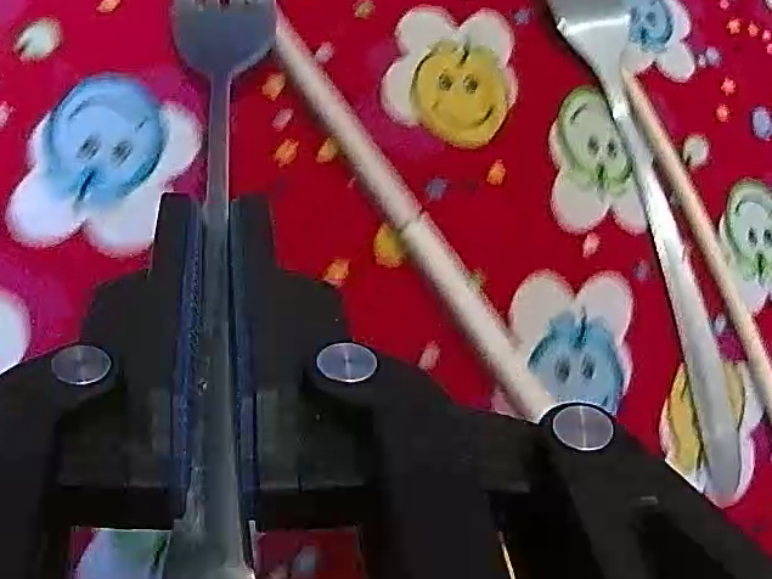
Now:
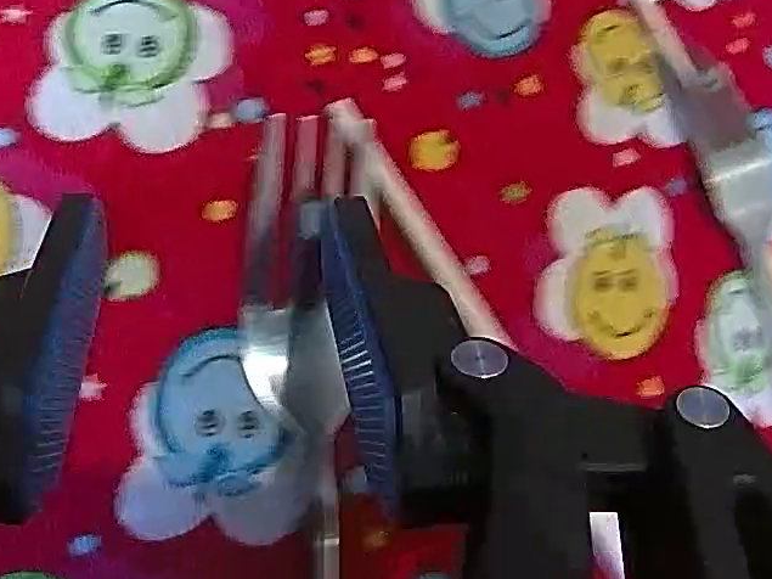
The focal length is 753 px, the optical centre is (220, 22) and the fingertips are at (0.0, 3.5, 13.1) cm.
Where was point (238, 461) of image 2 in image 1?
[111, 180]
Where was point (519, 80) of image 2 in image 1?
out of view
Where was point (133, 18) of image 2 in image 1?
out of view
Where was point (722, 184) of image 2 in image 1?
[565, 13]
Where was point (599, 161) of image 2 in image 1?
out of view
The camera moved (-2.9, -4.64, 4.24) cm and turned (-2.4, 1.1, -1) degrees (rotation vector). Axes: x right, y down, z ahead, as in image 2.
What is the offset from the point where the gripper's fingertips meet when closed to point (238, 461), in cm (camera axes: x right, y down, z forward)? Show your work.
Same point in image 1: (111, 180)
Lens distortion: too large to triangulate
Depth by eye ≈ 10.9 cm
Right of the camera ≈ 0.3 cm
Down from the camera ≈ 7.2 cm
From the fingertips = (right, down, depth) - fingertips = (0.3, 7.2, 10.9) - (0.0, 3.5, 13.1) = (0.3, 3.7, -2.2) cm
Between the fingers? no
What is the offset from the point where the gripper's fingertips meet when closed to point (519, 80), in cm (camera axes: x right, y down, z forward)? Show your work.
Same point in image 1: out of view, so can't triangulate
Depth by eye ≈ 16.1 cm
Right of the camera ≈ 6.8 cm
Down from the camera ≈ 1.3 cm
From the fingertips = (right, down, depth) - fingertips = (6.8, 1.3, 16.1) - (0.0, 3.5, 13.1) = (6.8, -2.2, 3.0) cm
Between the fingers? no
